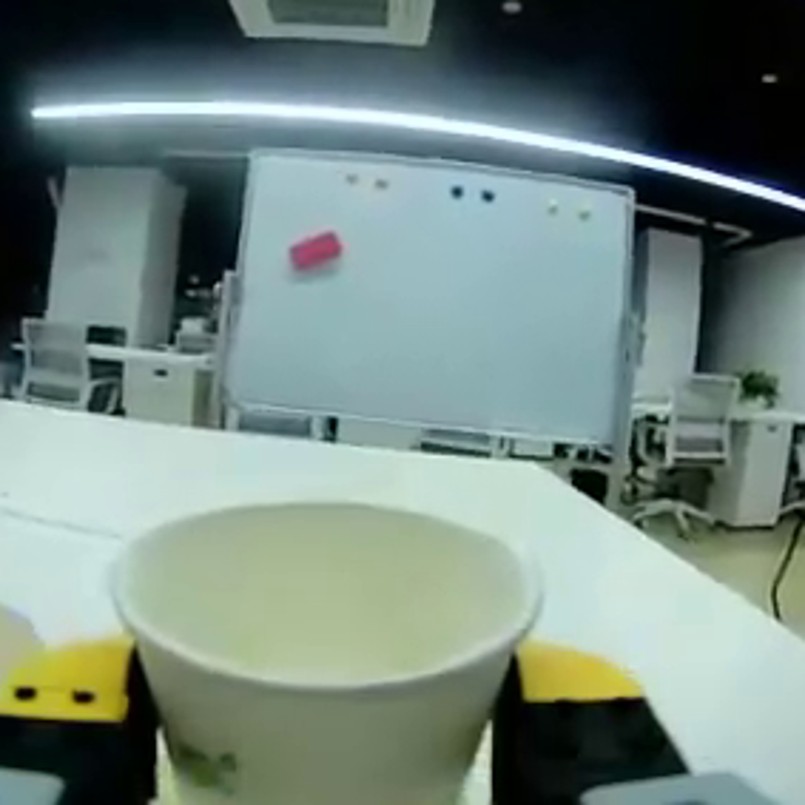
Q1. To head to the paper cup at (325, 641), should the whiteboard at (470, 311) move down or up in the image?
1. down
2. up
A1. 1. down

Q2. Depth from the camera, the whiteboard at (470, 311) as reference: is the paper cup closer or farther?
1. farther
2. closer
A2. 2. closer

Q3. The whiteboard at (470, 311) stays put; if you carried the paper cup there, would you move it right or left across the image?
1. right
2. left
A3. 1. right

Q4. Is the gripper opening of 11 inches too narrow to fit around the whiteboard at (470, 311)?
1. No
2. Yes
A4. 2. Yes

